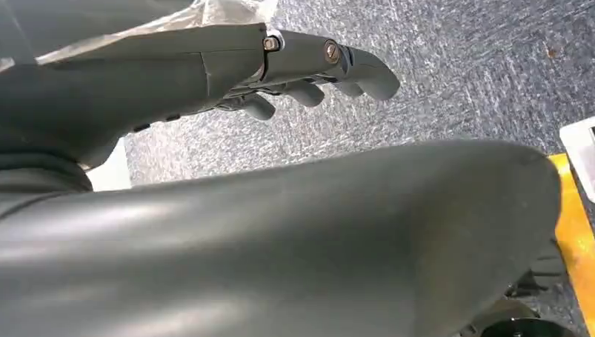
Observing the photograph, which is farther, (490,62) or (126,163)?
(126,163)

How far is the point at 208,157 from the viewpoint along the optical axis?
1177 millimetres

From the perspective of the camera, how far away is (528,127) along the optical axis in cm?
51.8

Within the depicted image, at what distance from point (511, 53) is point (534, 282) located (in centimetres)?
37.7

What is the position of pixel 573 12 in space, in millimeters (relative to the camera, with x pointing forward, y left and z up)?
(486, -421, 238)

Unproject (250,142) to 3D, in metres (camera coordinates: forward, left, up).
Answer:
(1.012, 0.146, 0.081)

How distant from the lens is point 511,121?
53.5 centimetres

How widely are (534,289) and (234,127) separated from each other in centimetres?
88.0

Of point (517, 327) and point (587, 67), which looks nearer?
point (517, 327)

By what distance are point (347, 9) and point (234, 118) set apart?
497mm

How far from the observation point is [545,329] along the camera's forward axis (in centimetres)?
21.5

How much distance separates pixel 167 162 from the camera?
1395 mm

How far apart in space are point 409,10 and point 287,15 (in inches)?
14.37

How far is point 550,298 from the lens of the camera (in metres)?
0.49

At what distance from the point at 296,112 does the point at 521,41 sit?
517 millimetres

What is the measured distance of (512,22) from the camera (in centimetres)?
53.7

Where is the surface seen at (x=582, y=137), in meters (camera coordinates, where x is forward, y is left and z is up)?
(0.471, -0.424, 0.046)

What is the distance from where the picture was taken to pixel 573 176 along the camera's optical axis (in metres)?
0.48

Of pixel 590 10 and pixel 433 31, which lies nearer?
pixel 590 10

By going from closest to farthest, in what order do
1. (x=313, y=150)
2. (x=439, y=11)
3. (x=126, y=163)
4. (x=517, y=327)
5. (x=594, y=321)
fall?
(x=517, y=327), (x=594, y=321), (x=439, y=11), (x=313, y=150), (x=126, y=163)

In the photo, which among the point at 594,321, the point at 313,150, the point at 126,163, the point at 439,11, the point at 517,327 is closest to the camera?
the point at 517,327

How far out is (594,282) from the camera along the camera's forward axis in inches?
18.31

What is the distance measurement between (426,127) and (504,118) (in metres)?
0.13
